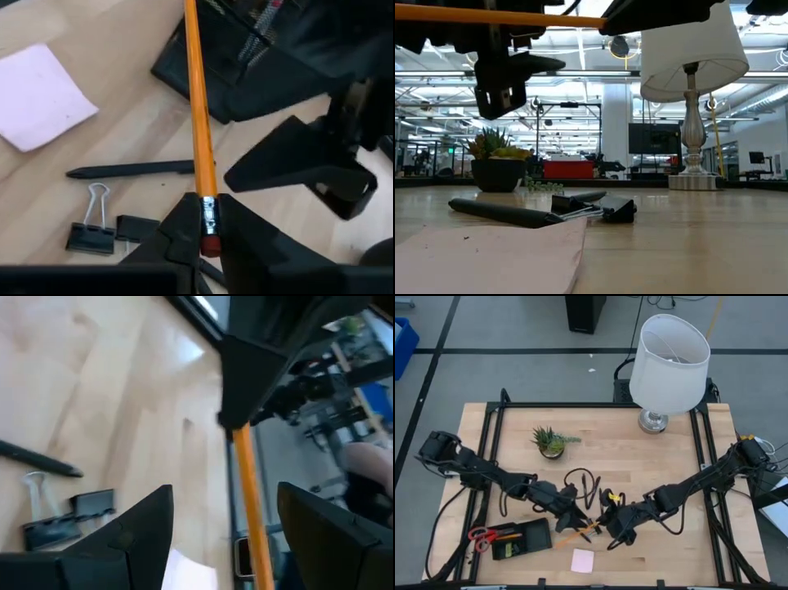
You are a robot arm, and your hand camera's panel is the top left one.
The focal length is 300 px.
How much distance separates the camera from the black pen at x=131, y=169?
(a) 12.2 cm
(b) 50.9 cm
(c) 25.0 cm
c
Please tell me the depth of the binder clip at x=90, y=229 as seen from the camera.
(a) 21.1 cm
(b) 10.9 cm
a
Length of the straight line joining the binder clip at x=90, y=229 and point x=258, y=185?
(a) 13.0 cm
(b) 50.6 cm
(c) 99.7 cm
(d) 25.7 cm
a
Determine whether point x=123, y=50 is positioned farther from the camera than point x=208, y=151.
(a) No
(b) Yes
b
